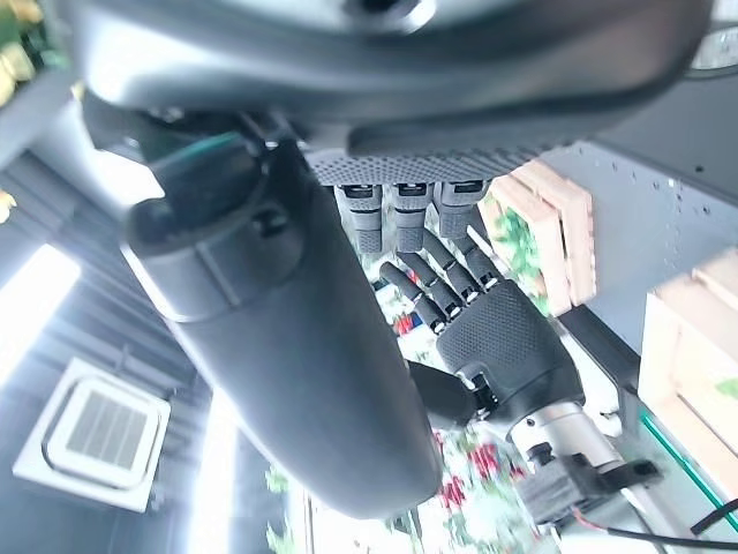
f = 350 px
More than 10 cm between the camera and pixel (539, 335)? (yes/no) Yes.
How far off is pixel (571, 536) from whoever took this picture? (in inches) 7.2 in.
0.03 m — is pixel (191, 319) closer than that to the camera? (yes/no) No.
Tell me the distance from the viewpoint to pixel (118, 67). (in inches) 1.6 in.
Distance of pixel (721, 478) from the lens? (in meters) 0.570 m.
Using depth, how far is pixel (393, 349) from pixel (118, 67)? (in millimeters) 68 mm.
